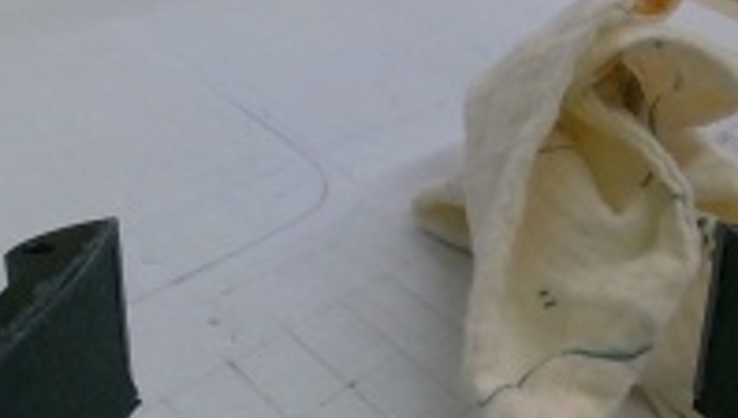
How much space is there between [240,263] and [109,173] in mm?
59

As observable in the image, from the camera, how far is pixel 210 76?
0.322 meters

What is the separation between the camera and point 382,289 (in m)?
0.237

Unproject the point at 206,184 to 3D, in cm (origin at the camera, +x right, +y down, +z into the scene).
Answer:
(-5.3, -0.8, 26.3)

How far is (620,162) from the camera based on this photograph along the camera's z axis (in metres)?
0.205

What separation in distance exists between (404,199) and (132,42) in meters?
0.140

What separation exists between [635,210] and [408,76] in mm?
171

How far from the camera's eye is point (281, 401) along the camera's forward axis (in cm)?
19.6

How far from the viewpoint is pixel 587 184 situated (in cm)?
20.7

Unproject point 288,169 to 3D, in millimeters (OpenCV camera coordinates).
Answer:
(-28, -13, 278)

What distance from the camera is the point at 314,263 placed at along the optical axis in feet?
0.788

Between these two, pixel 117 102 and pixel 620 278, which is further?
pixel 117 102

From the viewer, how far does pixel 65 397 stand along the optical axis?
0.264 ft

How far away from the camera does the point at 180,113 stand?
295 mm

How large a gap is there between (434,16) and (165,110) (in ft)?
0.560

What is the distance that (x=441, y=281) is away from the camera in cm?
24.5

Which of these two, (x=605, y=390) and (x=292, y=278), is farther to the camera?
(x=292, y=278)

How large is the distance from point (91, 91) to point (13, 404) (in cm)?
24.7

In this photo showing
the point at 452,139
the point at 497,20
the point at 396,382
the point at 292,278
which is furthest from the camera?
the point at 497,20

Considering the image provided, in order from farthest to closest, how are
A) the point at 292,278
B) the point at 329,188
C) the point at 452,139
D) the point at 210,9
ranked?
the point at 210,9 → the point at 452,139 → the point at 329,188 → the point at 292,278

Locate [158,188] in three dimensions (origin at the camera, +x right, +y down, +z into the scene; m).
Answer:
(-0.068, -0.006, 0.257)

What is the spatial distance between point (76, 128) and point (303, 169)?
8.0cm

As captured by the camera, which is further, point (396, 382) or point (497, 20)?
point (497, 20)
